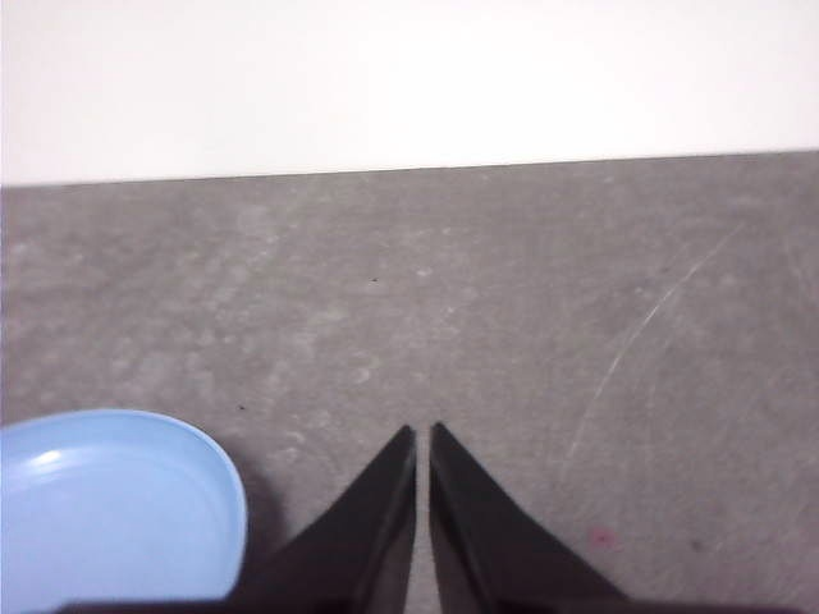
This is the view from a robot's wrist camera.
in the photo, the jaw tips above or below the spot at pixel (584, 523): Above.
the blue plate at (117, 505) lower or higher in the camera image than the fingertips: Lower.
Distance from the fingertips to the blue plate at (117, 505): 227 mm.
